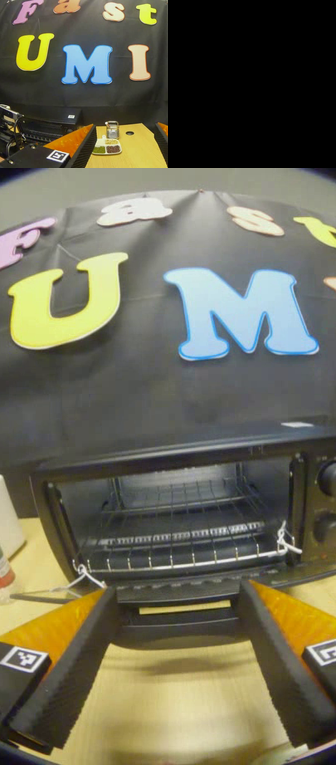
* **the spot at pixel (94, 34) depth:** 77.7 centimetres
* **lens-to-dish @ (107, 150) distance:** 47.1 centimetres
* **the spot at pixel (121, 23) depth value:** 77.1 centimetres
